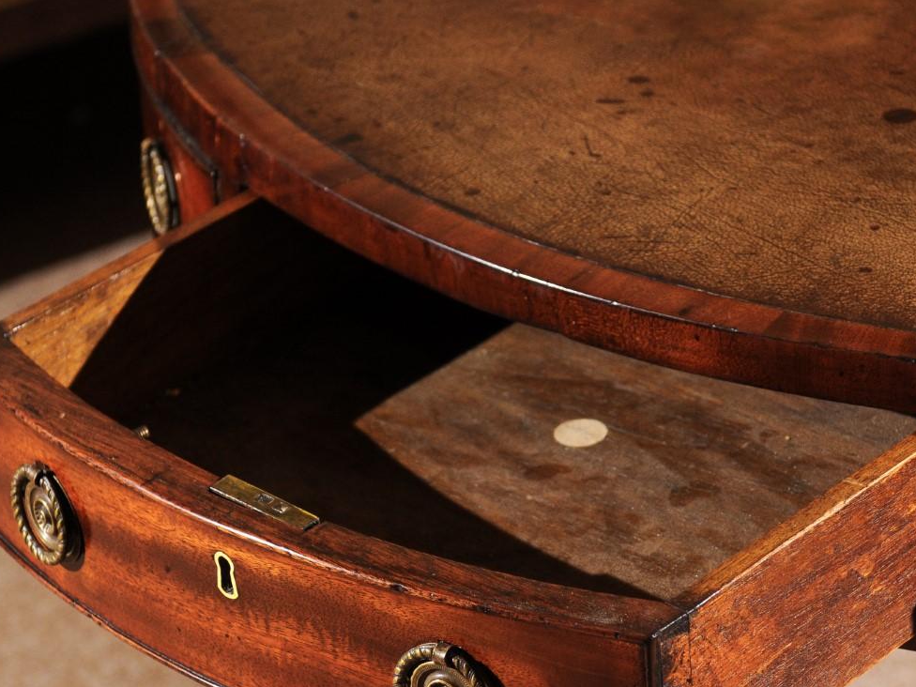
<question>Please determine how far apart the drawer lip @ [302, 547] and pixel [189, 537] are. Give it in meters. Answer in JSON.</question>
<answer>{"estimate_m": 0.08}</answer>
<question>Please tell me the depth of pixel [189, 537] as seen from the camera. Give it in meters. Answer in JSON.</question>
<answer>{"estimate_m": 1.62}</answer>
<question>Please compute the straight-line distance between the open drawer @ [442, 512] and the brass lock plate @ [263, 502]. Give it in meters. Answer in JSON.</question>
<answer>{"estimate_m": 0.20}</answer>
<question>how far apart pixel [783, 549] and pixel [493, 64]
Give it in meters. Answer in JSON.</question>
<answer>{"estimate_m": 0.50}</answer>
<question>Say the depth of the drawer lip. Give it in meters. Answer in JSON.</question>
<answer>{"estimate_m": 1.57}</answer>
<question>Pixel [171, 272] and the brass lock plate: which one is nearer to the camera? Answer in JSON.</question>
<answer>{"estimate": "brass lock plate"}</answer>
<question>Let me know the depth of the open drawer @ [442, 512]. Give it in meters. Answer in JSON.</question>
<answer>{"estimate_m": 1.79}</answer>
